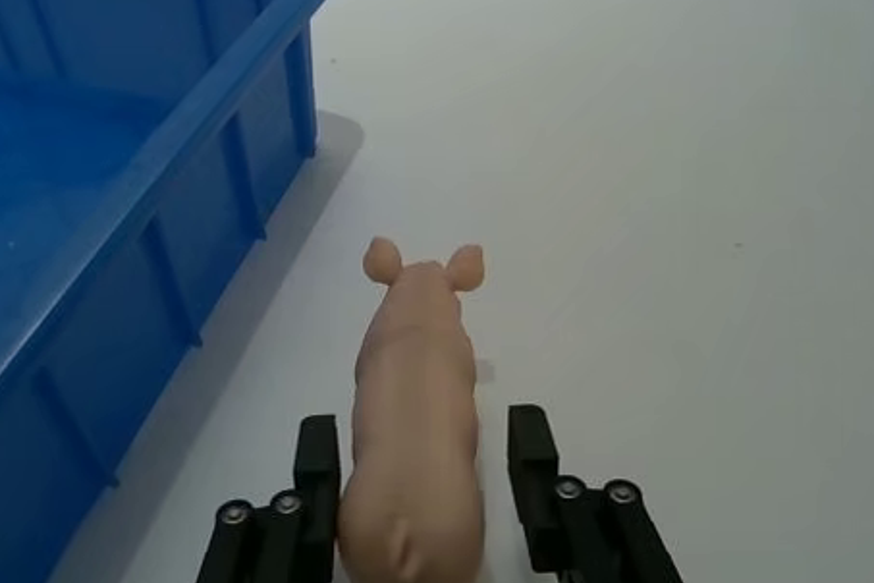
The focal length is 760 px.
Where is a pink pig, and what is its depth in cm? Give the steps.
Location: (411, 504)
Edges: (354, 417), (475, 417)
Size in pixels = 475 - 354 = 121 px
Physical size ~ 2.6 cm
Distance = focal length * physical size / size in pixels = 760 * 2.6 / 121 = 16.3 cm
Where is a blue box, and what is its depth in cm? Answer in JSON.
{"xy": [51, 116], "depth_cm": 30.2}
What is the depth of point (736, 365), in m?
0.226
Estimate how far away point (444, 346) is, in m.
0.172
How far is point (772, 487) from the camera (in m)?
0.198
